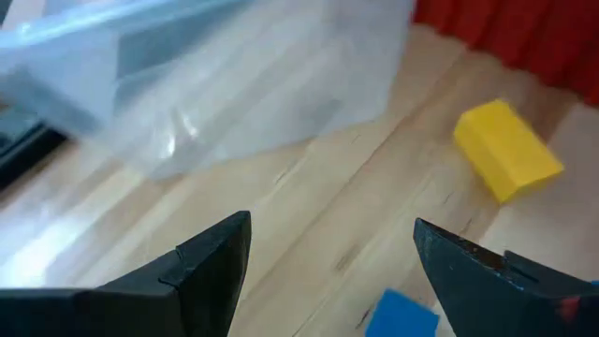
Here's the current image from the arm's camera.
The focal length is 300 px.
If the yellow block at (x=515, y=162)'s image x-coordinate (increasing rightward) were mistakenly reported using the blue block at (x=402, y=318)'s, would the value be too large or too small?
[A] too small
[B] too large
[A]
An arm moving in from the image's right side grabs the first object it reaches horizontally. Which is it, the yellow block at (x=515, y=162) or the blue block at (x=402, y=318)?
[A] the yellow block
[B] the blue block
[A]
